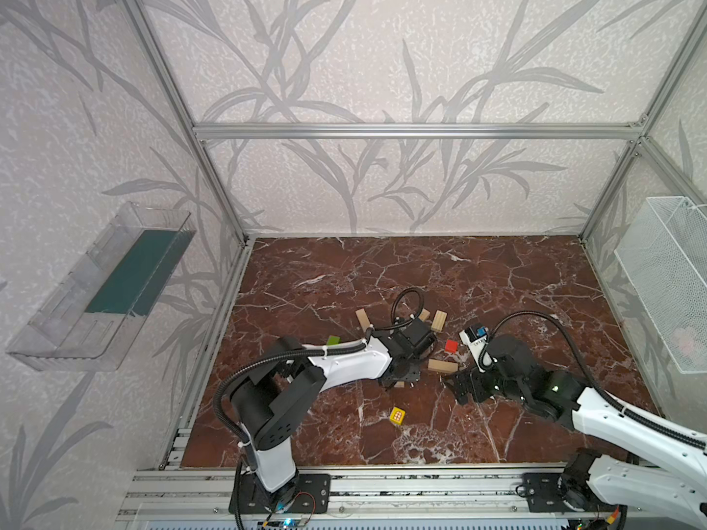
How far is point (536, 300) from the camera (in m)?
1.078
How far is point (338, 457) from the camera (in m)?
0.805
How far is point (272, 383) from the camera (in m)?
0.509
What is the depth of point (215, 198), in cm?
111.0
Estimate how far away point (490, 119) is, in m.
0.974
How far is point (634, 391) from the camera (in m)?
0.901
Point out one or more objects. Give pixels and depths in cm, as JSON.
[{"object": "white wire mesh basket", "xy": [704, 305], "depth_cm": 65.0}]
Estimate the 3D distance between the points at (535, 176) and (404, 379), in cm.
73.6
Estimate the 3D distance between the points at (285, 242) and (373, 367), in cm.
74.5
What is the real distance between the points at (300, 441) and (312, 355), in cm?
42.3
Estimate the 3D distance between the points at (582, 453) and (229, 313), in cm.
95.1
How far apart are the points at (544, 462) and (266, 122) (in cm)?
107.4
